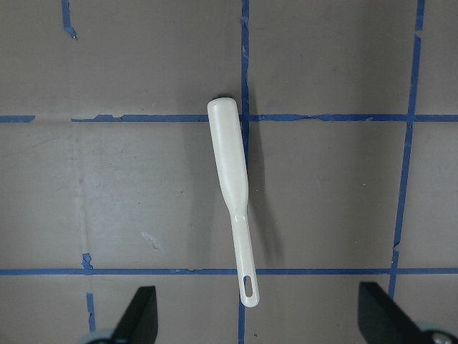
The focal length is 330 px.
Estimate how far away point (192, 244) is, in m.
0.516
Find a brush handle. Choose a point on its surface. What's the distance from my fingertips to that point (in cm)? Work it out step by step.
Where the fingertips would meet: pixel (254, 292), depth: about 16.0 cm
Brush handle: pixel (223, 114), depth: about 43.5 cm
Ahead = object depth - fingertip depth = 43.5 - 16.0 = 27.5 cm
Right of the fingertips: about -2.1 cm
Down from the fingertips: about -13.3 cm
Distance = sqrt(ahead^2 + right^2 + down^2) = sqrt(27.5^2 + (-2.1)^2 + (-13.3)^2) = 30.6 cm
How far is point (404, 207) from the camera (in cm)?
50.3
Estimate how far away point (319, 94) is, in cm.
47.0
